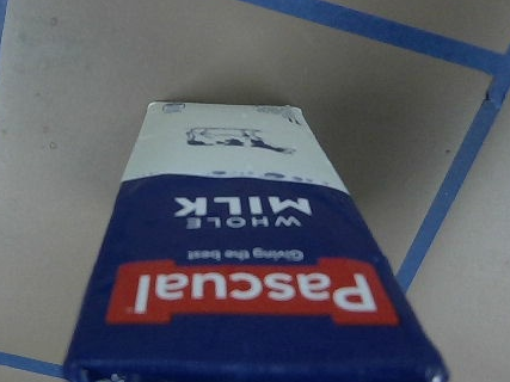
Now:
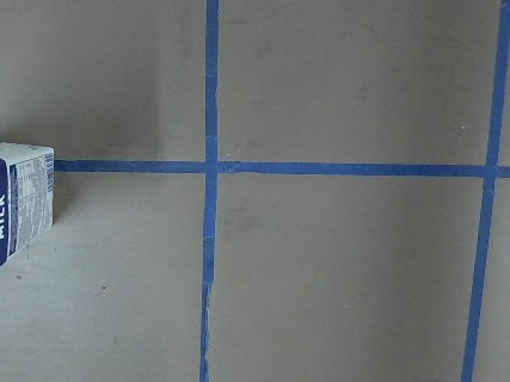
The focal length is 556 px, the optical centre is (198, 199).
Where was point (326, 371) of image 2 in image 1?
hidden
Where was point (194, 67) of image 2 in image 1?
out of view
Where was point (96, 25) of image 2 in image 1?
out of view
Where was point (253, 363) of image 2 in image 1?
[40, 283]
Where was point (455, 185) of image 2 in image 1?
[441, 76]
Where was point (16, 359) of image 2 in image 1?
out of view
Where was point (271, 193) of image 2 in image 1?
[114, 6]
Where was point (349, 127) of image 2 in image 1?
out of view
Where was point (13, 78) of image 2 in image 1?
out of view
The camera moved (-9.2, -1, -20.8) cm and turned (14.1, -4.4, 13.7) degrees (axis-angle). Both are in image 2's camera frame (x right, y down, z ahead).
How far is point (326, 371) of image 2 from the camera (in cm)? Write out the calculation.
Match in image 1: hidden, so can't triangulate
Depth ≈ 50.0 cm
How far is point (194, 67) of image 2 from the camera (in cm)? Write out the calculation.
Match in image 1: out of view, so can't triangulate
Depth ≈ 45.5 cm
